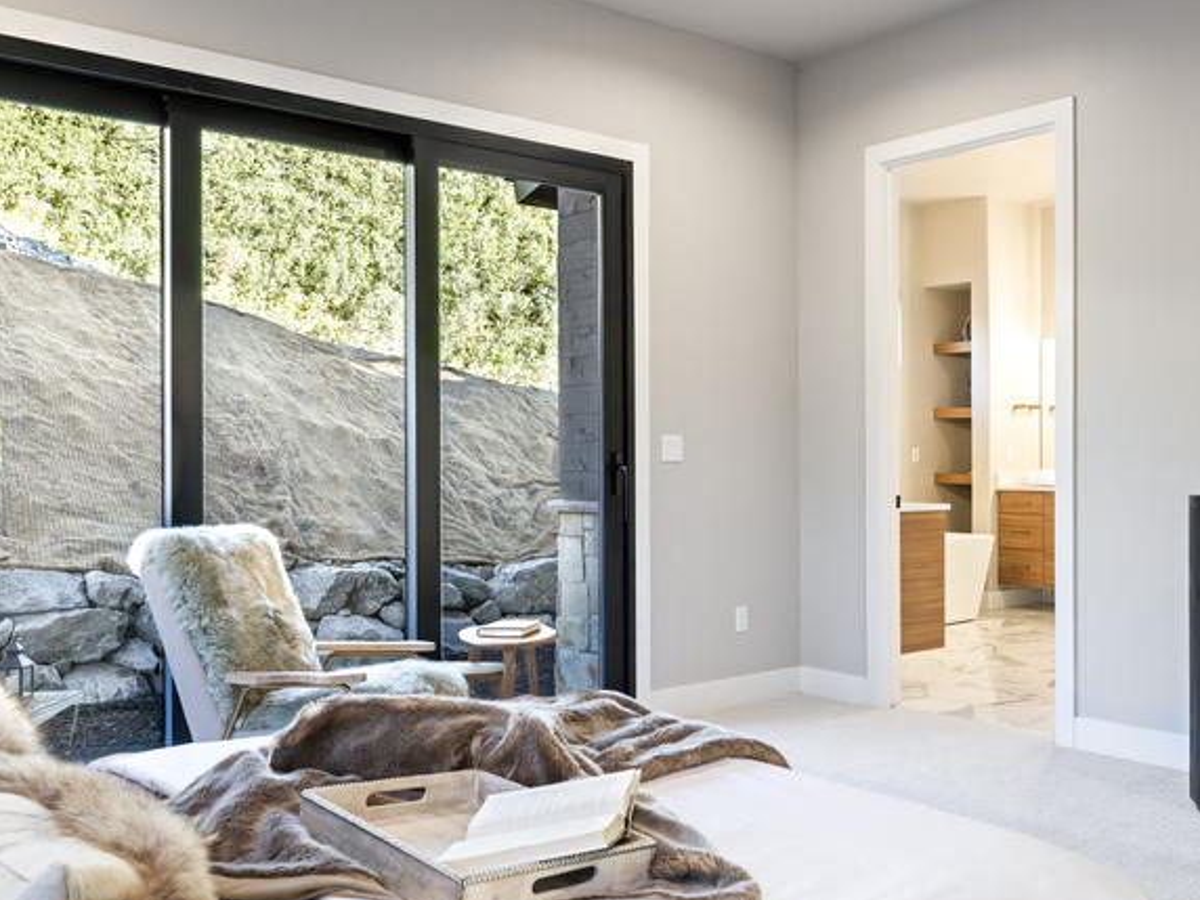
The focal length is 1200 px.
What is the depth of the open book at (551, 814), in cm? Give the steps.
Opposite edges: (439, 856), (626, 824)
Real size ≈ 24.0 cm
Size in the image = √((626 - 439)² + (856 - 824)²) = 190 px
Depth = focal length · real size / size in the image = 1200 · 24.0 / 190 = 151.6 cm
